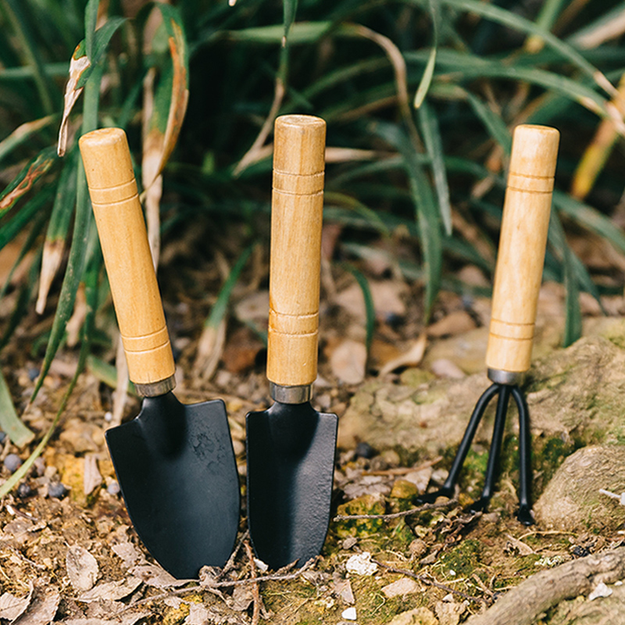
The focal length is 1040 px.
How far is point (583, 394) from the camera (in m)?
0.499
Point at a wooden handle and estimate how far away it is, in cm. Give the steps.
Location: (295, 251)
Endpoints: (291, 384), (300, 115)
Span in the image = √((300 - 291)² + (384 - 115)²) = 269 px
Actual span ≈ 11.6 cm
Depth = focal length × actual span / span in the image = 1040 × 11.6 / 269 = 44.8 cm
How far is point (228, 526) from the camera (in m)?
0.475
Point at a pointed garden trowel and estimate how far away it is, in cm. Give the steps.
Location: (294, 362)
Endpoints: (284, 565), (300, 115)
Span in the image = √((300 - 284)² + (565 - 115)²) = 450 px
Actual span ≈ 20.3 cm
Depth = focal length × actual span / span in the image = 1040 × 20.3 / 450 = 46.9 cm
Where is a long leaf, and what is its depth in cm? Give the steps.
Location: (77, 238)
Endpoints: (33, 400), (101, 67)
Span in the image = √((101 - 33)² + (400 - 67)²) = 340 px
Actual span ≈ 16.0 cm
Depth = focal length × actual span / span in the image = 1040 × 16.0 / 340 = 48.9 cm
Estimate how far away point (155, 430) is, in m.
0.480
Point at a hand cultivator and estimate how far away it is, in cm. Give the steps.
Location: (513, 309)
Endpoints: (482, 509), (538, 128)
Span in the image = √((538 - 482)² + (509 - 128)²) = 385 px
Actual span ≈ 17.8 cm
Depth = focal length × actual span / span in the image = 1040 × 17.8 / 385 = 48.1 cm
